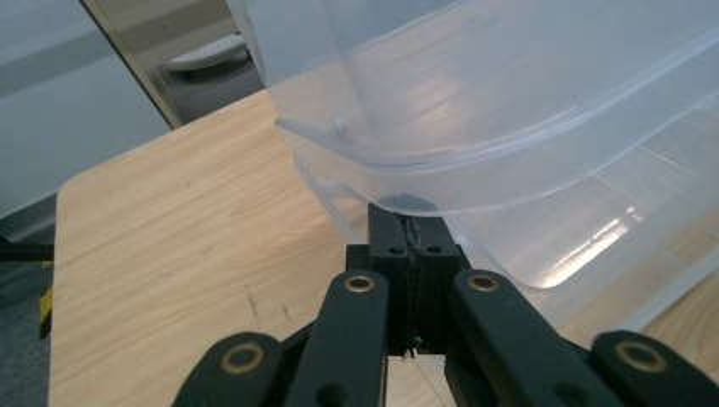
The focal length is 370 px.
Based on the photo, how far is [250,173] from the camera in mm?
371

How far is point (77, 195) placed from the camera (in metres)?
0.40

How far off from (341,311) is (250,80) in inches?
71.12

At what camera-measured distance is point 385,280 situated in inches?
2.90

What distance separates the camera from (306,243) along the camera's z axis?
304 mm

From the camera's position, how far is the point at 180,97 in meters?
1.71

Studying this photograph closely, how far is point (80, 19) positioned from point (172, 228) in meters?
1.09

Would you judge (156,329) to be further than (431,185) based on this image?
Yes

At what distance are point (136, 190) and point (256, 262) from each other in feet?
0.60

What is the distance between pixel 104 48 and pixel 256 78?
2.177 feet

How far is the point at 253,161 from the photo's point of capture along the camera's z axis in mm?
382

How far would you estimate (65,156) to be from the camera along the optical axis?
1.23 metres

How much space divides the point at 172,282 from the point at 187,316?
0.128ft

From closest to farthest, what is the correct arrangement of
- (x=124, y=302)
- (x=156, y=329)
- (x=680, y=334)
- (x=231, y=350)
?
(x=231, y=350)
(x=680, y=334)
(x=156, y=329)
(x=124, y=302)

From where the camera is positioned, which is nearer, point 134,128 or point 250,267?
point 250,267

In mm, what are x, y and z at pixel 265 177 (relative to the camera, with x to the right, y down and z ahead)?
(-93, -25, 364)

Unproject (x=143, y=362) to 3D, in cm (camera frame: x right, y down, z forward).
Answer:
(-15.5, 11.4, 26.1)

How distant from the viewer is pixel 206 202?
35.6 centimetres

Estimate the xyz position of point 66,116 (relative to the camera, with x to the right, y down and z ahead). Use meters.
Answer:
(-0.937, -0.277, 1.166)

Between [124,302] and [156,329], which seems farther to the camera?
[124,302]

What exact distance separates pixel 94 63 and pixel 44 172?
1.376ft

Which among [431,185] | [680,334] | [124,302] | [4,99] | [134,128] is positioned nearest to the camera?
[431,185]

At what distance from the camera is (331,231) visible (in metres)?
0.31
